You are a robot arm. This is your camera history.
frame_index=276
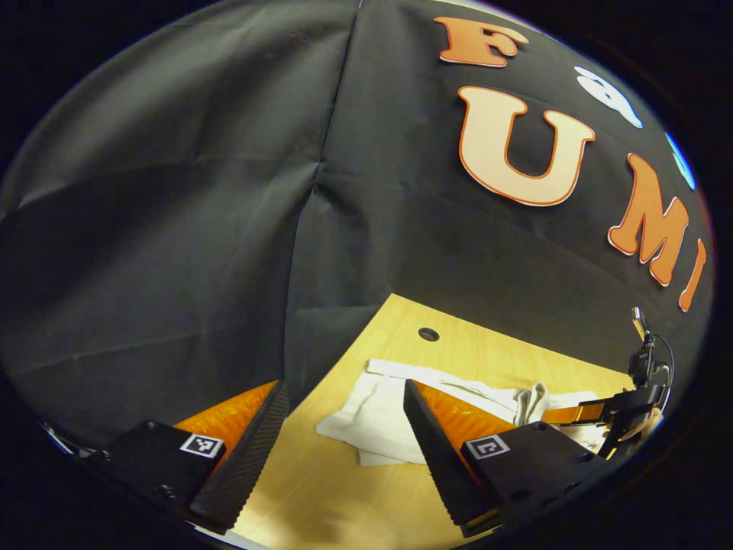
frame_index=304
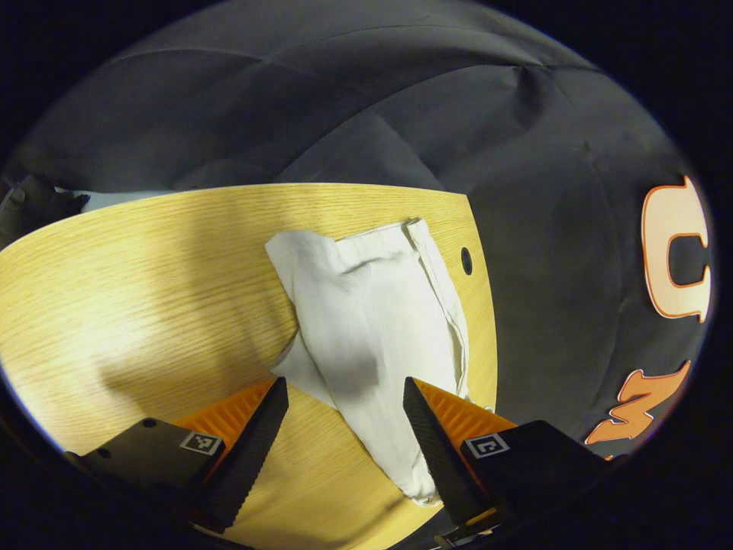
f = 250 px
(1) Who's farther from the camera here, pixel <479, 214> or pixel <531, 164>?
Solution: pixel <479, 214>
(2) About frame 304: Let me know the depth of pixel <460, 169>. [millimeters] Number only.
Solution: 479
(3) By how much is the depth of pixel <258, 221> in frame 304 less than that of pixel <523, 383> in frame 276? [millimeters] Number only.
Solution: 303
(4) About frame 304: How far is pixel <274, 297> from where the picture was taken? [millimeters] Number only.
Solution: 143
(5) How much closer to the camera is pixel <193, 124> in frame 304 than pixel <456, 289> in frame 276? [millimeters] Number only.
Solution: 363
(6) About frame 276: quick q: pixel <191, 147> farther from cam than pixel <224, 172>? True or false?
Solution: False.
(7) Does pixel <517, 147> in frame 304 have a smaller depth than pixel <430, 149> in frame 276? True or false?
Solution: True.
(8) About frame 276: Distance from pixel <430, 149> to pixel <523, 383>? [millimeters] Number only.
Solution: 671
